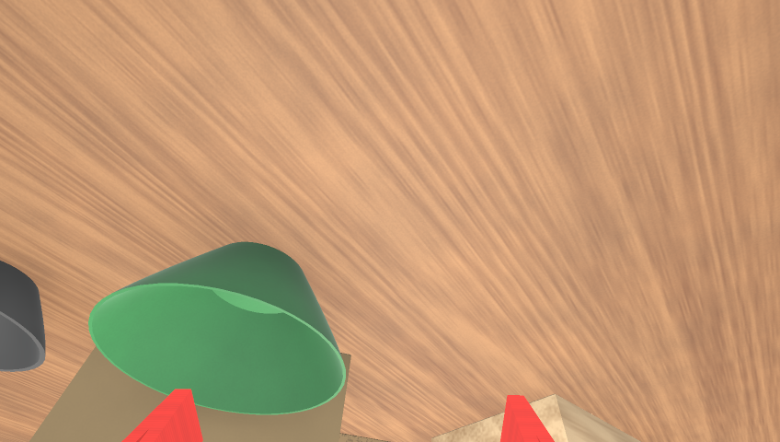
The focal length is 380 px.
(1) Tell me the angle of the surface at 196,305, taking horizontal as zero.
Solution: 59°
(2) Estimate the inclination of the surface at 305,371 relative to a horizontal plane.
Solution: 60°
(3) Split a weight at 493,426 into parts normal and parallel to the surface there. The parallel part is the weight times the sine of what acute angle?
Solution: 90°
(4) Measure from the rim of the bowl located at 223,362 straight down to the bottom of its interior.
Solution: 4.1 cm
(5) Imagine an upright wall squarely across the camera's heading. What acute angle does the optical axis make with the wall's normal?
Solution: 48°
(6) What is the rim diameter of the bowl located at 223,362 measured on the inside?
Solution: 9.8 cm
